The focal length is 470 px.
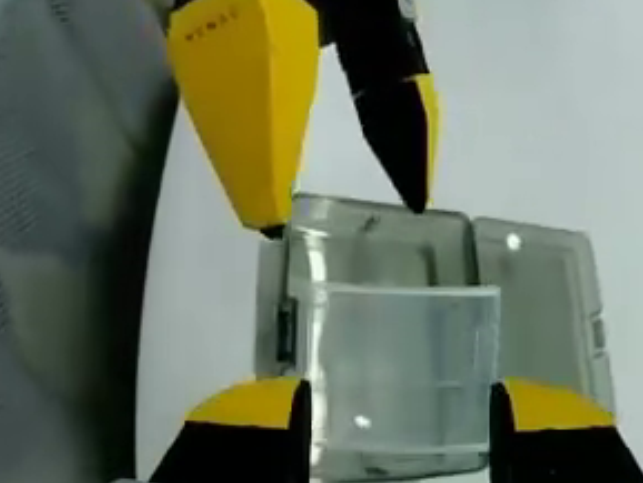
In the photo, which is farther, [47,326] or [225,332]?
[225,332]

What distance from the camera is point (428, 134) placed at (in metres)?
0.155

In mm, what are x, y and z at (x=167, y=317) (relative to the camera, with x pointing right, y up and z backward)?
(-93, -47, -271)

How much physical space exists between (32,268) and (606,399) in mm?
373

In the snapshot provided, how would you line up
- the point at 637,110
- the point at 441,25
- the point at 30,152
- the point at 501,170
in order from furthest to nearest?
the point at 637,110, the point at 441,25, the point at 501,170, the point at 30,152

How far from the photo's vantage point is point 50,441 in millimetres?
207

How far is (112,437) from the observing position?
244mm

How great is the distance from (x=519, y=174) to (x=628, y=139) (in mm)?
186

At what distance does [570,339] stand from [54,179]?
35.2 cm

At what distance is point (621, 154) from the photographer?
416 millimetres

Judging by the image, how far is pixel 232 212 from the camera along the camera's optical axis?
30.1 cm

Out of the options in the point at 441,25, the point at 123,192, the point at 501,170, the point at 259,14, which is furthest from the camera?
the point at 441,25

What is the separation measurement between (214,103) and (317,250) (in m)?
0.228

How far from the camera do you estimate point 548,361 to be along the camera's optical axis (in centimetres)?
29.3

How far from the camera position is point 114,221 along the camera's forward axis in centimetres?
28.3

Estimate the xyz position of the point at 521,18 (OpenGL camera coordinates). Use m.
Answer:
(0.224, 0.251, -0.455)

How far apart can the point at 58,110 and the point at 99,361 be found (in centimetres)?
14.4

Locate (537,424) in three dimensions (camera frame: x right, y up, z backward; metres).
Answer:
(0.042, -0.039, -0.084)

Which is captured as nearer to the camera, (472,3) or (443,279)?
(443,279)

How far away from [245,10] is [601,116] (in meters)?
0.484

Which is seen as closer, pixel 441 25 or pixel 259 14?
pixel 259 14

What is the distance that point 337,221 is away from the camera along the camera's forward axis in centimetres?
30.1

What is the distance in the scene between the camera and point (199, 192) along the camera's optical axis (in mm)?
300
